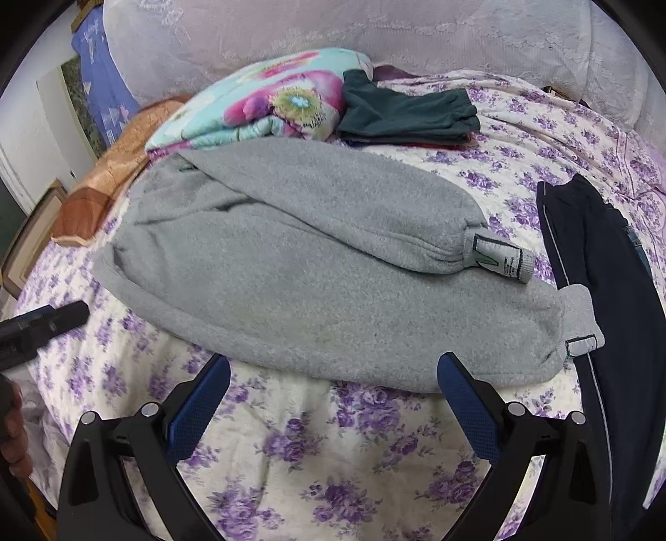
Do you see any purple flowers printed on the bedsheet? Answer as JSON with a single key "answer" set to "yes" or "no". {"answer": "yes"}
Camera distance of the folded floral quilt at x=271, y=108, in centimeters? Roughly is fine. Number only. 31
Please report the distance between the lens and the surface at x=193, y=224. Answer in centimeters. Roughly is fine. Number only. 30
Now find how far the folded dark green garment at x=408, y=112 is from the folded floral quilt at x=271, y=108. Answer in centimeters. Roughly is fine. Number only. 25
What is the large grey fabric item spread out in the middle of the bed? It is a pair of grey sweatpants with ribbed cuffs.
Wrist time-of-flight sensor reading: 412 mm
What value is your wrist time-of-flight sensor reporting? It reads 412 mm.
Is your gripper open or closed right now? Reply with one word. Open
